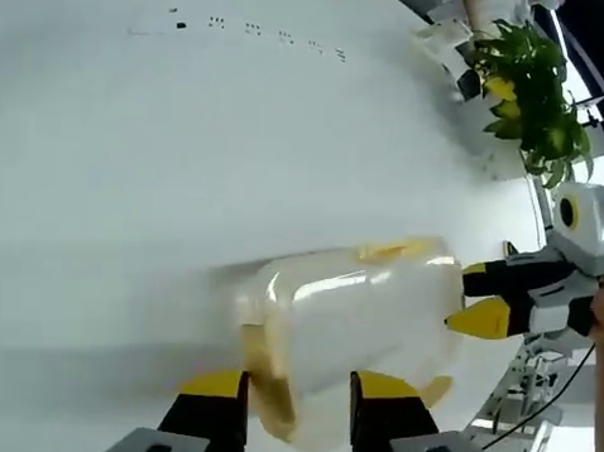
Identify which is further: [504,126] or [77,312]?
[504,126]

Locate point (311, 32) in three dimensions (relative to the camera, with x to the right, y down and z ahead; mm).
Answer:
(13, -270, 299)

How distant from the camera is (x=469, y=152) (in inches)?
18.82

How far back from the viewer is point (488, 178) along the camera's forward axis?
516 millimetres

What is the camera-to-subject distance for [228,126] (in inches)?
8.01

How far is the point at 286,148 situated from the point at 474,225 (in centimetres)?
37.0

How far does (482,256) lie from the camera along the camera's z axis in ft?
1.32

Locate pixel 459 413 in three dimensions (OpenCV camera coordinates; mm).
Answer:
(256, 293, 293)

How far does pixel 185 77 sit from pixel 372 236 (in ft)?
0.76

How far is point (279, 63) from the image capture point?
251mm

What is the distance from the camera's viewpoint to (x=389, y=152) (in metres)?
0.31

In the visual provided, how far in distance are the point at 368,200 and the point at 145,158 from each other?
20.6cm

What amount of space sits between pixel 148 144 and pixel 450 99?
62.6 centimetres

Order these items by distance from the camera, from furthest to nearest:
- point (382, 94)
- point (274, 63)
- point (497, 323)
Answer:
point (382, 94)
point (274, 63)
point (497, 323)

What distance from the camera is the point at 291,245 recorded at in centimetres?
20.9

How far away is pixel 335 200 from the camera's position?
242mm

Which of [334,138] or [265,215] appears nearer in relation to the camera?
[265,215]

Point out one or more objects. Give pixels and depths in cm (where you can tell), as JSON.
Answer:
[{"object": "clear container", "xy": [343, 321]}, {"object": "leafy plant", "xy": [532, 94]}, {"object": "white counter", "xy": [90, 163], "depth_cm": 14.1}]
